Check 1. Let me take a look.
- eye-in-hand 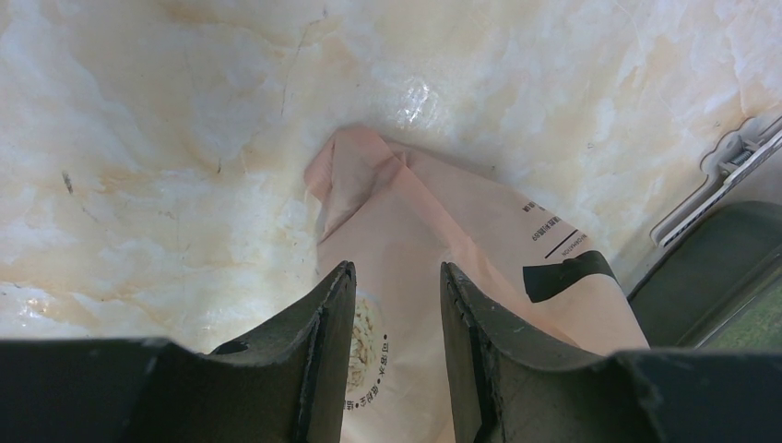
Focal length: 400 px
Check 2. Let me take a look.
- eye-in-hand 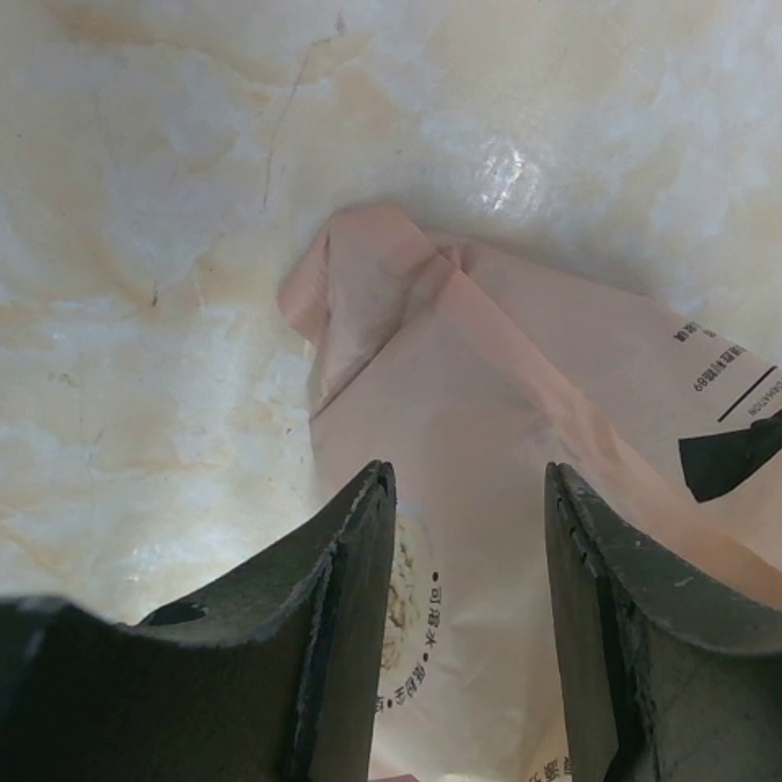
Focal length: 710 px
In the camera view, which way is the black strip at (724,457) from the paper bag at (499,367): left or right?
right

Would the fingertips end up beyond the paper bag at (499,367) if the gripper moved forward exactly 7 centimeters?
yes

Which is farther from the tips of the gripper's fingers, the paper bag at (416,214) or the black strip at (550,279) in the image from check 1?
the black strip

